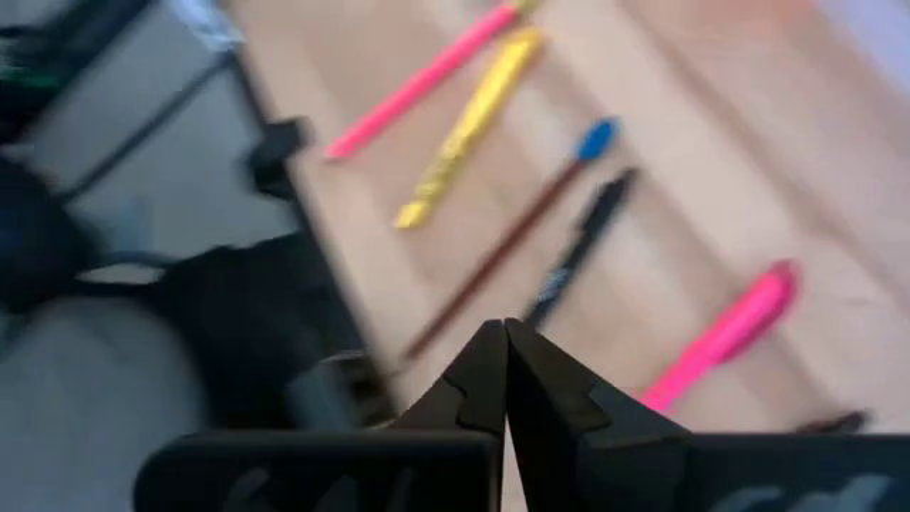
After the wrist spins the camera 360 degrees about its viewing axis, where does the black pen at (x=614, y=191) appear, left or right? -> right
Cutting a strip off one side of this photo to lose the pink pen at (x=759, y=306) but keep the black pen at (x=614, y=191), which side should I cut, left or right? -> right
